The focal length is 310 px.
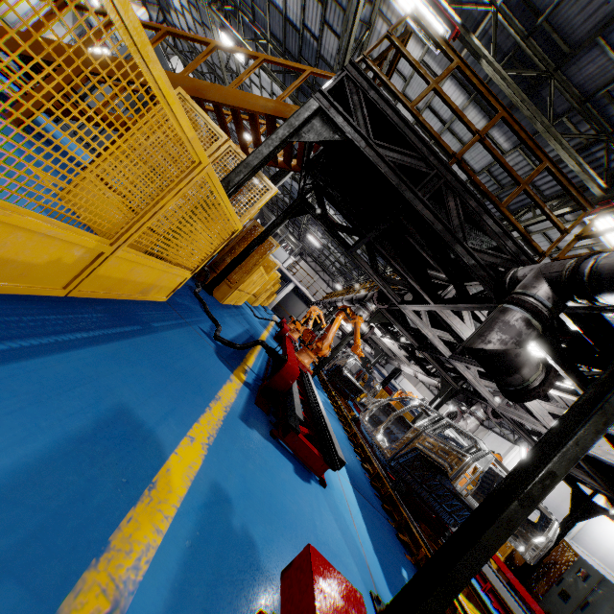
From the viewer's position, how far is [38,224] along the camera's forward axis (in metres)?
1.61

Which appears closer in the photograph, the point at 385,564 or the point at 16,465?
the point at 16,465

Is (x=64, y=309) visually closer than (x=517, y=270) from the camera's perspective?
Yes

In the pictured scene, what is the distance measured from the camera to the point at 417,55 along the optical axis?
909 centimetres

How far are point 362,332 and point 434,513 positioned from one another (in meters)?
4.99

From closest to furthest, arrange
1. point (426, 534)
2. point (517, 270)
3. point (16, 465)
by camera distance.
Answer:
point (16, 465)
point (517, 270)
point (426, 534)

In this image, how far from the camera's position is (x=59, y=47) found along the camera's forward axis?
5484 mm

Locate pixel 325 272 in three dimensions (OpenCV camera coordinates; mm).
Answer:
(2723, -4958, 44688)

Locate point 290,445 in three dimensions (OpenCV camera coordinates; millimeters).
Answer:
(-189, 1563, 3461)

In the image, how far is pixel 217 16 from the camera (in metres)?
13.7

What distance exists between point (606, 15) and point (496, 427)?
37.4m

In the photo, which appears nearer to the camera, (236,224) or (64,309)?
(64,309)

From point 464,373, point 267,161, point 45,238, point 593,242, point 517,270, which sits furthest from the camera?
point 593,242

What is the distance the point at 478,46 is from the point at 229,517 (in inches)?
374

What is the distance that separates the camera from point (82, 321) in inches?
87.9

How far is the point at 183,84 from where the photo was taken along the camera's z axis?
5.66 metres

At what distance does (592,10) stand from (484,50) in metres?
1.77

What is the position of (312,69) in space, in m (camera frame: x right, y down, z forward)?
(0.10, -4.52, 5.84)

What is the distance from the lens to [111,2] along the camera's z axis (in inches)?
43.4

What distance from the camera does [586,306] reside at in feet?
10.6

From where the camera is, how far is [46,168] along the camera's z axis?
15.8 feet

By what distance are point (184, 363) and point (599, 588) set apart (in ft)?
40.2

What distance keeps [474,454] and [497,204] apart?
363 centimetres
